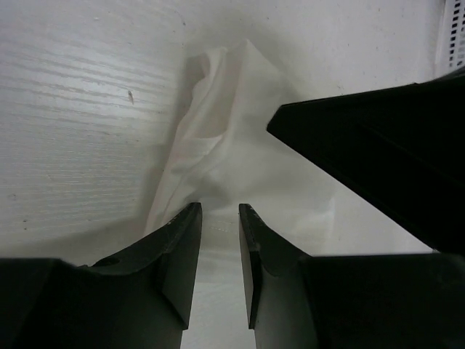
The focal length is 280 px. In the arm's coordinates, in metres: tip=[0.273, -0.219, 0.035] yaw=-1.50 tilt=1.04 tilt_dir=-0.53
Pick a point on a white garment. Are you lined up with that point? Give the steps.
White garment: pixel (225, 163)
Spot straight below the gripper: (201, 206)
Offset right in the picture ~ 0.015 m
Offset up in the picture ~ 0.023 m
Picture right, in the arm's axes = (cos(yaw), sin(yaw)) = (cos(-1.50), sin(-1.50)) = (0.071, -0.997)
Picture up, in the arm's axes = (-sin(yaw), cos(yaw)) = (0.997, 0.071)
Move = offset right * picture right + offset up * picture up = 0.015 * (0.071, -0.997) + 0.023 * (0.997, 0.071) = (0.024, -0.013) m
New position = tip + move = (0.273, -0.219) + (0.024, -0.013) = (0.297, -0.232) m
Length of the move = sqrt(0.024**2 + (-0.013)**2) = 0.027 m
Lined up (within 0.02 m)? 0.027 >= 0.02, so no
